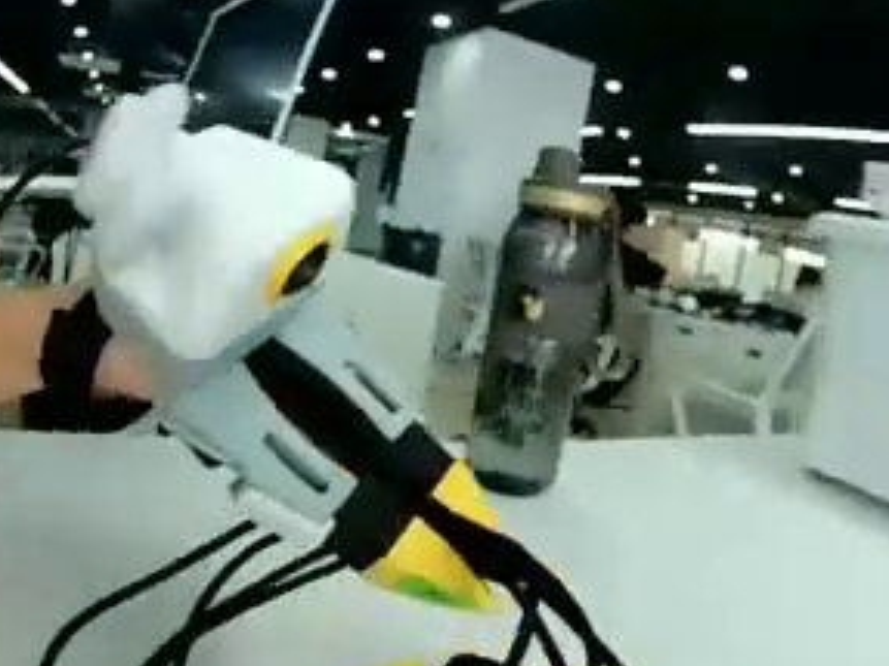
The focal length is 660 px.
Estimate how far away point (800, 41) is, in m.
3.83
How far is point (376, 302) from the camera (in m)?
2.09
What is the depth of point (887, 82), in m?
3.86
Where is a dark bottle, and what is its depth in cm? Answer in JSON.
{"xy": [546, 314], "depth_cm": 43.4}
